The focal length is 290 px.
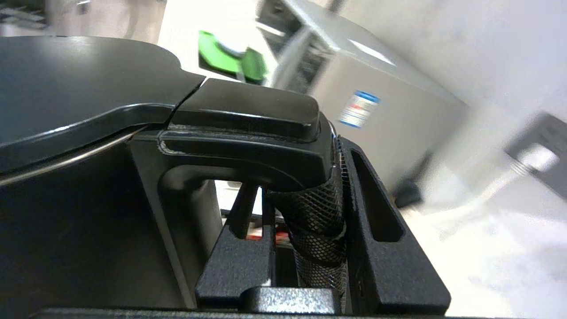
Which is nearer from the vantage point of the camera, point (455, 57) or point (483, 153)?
point (483, 153)

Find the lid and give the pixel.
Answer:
[79,83]

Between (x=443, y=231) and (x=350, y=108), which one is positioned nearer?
(x=350, y=108)

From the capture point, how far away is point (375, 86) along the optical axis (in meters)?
0.487

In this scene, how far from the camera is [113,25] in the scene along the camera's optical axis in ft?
4.088

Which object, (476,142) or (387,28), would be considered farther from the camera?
(387,28)

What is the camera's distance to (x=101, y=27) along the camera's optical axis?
1.239m

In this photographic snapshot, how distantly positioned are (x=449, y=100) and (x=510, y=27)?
18.7 centimetres

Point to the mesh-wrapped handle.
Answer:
(316,208)

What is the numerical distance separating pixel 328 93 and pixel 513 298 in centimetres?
47.7

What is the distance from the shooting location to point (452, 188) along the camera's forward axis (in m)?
0.624

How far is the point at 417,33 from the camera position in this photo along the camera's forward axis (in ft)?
2.555

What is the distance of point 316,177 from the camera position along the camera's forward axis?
8.4 cm

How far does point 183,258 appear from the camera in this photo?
0.111m

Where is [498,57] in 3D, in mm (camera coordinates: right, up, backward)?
(438, 217, -588)

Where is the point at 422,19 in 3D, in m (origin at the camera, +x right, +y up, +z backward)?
(0.368, 0.389, -0.774)

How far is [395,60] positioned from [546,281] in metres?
0.490

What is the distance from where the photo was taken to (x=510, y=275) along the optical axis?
503 mm

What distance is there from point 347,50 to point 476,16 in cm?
43.2
